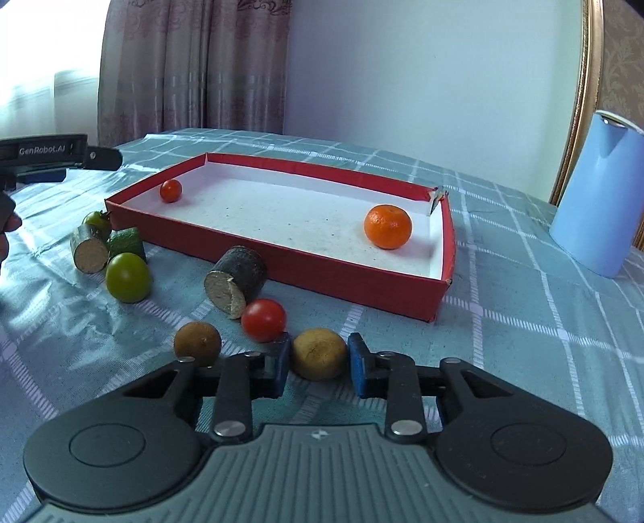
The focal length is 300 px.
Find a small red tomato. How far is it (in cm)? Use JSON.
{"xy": [170, 190], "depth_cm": 30.5}
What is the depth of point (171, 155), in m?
0.493
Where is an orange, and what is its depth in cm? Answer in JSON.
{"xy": [388, 226], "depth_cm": 25.6}
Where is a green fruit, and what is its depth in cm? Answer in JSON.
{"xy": [127, 276], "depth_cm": 17.2}
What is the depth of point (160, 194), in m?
0.309
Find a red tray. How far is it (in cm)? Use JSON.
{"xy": [306, 269], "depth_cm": 19.9}
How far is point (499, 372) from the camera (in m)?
0.160
